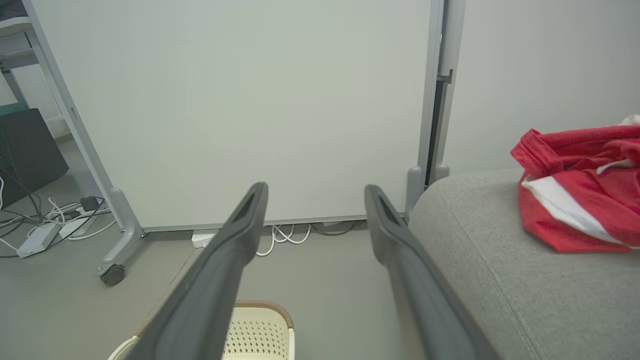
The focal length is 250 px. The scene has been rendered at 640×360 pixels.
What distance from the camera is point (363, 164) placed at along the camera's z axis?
0.71 m

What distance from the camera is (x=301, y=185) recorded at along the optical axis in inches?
29.63

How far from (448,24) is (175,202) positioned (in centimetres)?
91.2

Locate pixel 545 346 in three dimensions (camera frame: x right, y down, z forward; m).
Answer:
(0.189, 0.141, 0.190)

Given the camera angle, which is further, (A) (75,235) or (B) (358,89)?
(A) (75,235)

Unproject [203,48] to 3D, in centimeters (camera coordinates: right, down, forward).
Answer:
(-27.5, -31.3, 58.2)

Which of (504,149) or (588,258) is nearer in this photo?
(588,258)

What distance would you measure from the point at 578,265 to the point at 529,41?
1.867 ft

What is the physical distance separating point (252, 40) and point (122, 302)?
0.79 m

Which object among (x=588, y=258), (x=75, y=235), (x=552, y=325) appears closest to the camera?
(x=552, y=325)

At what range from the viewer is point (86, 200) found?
3.629 ft

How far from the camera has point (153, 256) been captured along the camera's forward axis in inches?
32.60

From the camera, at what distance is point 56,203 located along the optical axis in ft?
4.05

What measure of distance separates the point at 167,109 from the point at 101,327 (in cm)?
59.6

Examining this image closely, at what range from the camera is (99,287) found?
2.372ft

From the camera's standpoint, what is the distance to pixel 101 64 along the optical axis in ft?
1.98

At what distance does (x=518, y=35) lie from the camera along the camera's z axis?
54.4 centimetres

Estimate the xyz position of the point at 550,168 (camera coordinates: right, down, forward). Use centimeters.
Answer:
(28.6, -1.2, 28.9)

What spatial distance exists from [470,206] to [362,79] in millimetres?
397

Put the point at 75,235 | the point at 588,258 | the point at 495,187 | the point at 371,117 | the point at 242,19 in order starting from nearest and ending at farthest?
the point at 588,258 → the point at 495,187 → the point at 242,19 → the point at 371,117 → the point at 75,235

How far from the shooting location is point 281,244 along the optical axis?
830mm

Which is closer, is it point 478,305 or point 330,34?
point 478,305

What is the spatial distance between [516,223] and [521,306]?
0.11 meters
